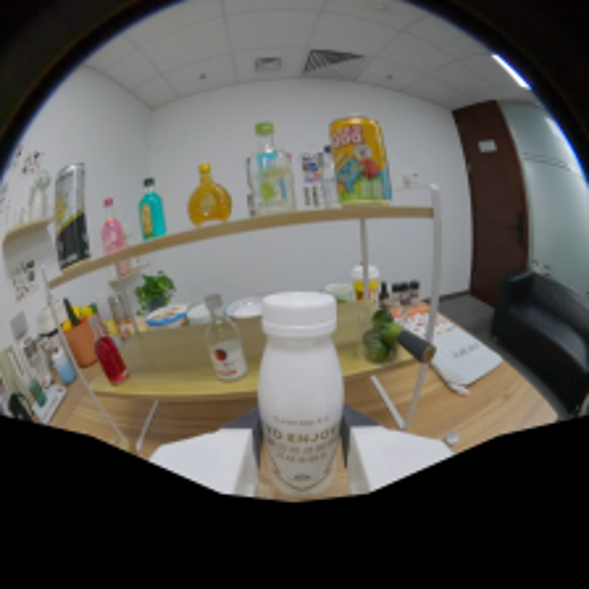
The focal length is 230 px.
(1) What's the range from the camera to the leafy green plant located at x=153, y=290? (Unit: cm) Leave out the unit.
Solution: 126.8
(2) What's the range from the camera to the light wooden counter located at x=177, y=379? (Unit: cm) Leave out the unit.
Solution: 24.9
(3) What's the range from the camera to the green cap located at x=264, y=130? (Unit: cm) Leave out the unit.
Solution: 17.2
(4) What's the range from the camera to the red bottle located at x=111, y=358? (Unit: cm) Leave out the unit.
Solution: 22.3
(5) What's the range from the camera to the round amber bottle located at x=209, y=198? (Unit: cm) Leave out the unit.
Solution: 27.5
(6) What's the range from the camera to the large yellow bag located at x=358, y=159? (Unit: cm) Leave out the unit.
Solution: 17.3
